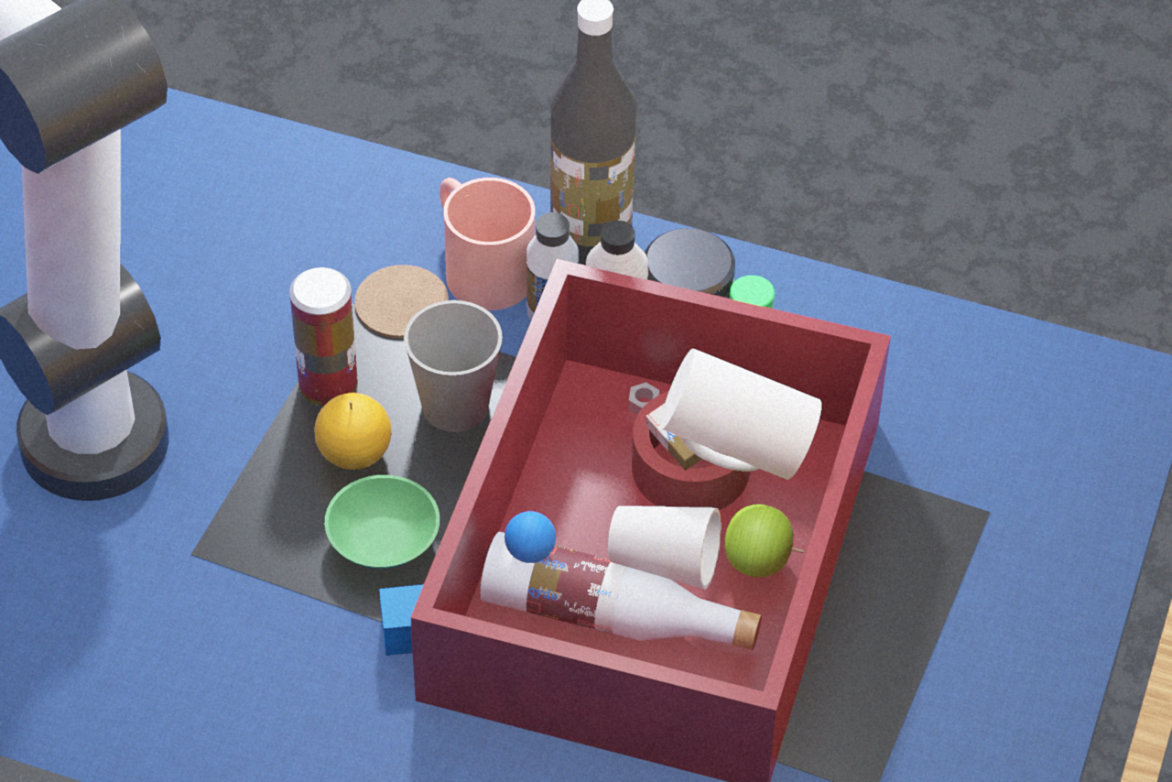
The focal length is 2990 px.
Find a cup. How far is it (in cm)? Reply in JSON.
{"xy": [667, 542], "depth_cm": 244.5}
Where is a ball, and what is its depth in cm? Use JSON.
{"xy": [530, 537], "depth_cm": 245.4}
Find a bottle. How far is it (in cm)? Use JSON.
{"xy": [609, 598], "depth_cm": 247.0}
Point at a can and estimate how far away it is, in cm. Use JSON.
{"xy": [691, 261], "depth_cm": 273.7}
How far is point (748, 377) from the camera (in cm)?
247.5
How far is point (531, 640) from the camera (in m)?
2.366
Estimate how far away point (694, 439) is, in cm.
248.0
